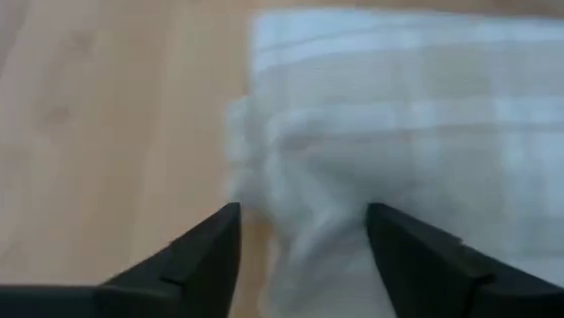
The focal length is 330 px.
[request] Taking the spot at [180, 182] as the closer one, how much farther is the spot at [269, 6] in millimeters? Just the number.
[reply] 53
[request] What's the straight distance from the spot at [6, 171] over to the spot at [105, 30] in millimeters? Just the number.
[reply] 107
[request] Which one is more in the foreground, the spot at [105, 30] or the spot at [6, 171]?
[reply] spot at [6, 171]
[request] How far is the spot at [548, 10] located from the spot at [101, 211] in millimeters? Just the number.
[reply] 305
